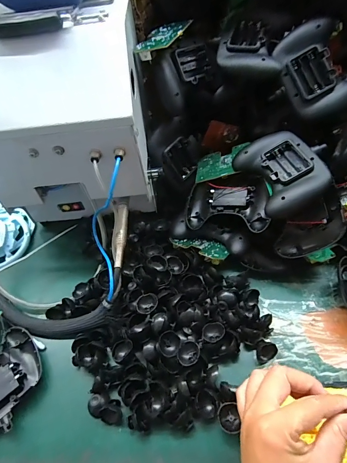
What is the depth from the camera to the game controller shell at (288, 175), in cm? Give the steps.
Opposite edges: (256, 140), (303, 207)
True size parallel to the image plane: about 10.4 cm
Size in pixels = sqrt((303 - 256)^2 + (207 - 140)^2) = 82 px
Focal length: about 300 px
Distance from the camera = focal length * true size / size in pixels = 300 * 10.4 / 82 = 38.0 cm
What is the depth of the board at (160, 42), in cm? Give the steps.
Opposite edges: (140, 59), (192, 20)
True size parallel to the image plane: about 8.4 cm
Size in pixels = sqrt((192 - 140)^2 + (59 - 20)^2) = 65 px
Distance from the camera = focal length * true size / size in pixels = 300 * 8.4 / 65 = 38.8 cm
